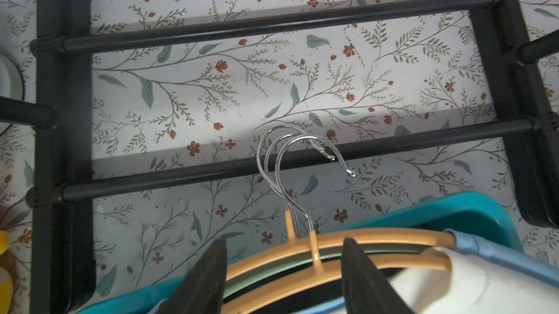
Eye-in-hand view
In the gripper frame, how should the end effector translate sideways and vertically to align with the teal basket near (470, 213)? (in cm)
right by 14.7 cm, then down by 5.0 cm
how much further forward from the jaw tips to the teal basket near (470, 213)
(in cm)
~6.5 cm
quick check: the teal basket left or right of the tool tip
right
